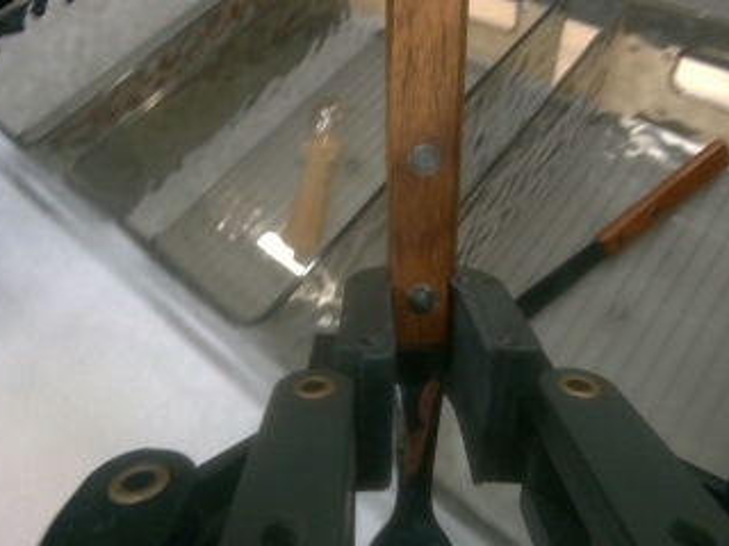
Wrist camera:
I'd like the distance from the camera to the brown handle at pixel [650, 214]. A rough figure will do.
26 cm
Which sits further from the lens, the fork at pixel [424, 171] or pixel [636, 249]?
pixel [636, 249]
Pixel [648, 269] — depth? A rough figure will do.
26 cm
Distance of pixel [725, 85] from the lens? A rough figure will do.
26 cm
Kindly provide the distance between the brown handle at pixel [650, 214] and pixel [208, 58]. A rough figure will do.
28 cm
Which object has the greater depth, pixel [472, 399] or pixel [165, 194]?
pixel [165, 194]
